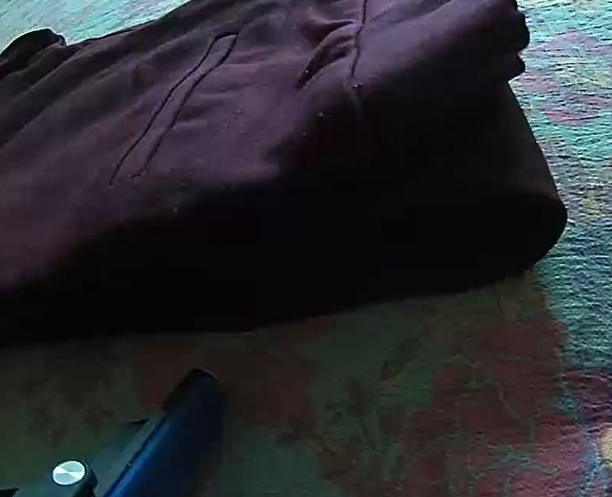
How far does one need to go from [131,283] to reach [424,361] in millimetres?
77

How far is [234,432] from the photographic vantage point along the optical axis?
0.111 m

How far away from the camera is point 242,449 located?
107 mm

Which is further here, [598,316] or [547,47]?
[547,47]

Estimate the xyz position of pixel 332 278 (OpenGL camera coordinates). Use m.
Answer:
(0.006, -0.007, -0.118)

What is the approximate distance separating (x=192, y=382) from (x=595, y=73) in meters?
0.189

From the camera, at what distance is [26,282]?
0.388 ft

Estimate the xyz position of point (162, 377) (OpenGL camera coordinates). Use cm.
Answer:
(-4.2, -3.6, -12.8)

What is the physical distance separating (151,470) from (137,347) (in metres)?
0.060

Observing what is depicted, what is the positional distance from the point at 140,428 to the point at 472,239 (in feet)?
0.288

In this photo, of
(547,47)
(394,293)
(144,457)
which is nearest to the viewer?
(144,457)

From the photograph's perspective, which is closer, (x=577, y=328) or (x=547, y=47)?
(x=577, y=328)

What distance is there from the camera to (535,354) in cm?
10.2

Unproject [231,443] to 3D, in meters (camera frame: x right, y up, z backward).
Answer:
(-0.020, -0.047, -0.109)

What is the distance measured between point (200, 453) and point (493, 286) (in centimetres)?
8.4

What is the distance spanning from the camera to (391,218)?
107 millimetres

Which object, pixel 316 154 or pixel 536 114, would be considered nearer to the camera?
pixel 316 154

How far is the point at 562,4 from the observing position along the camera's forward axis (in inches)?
8.28

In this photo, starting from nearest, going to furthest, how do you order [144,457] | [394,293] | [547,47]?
[144,457], [394,293], [547,47]

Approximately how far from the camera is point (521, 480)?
0.278 ft

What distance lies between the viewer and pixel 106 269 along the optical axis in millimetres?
117

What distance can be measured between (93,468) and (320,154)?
81mm

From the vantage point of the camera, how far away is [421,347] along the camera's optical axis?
11.2 centimetres
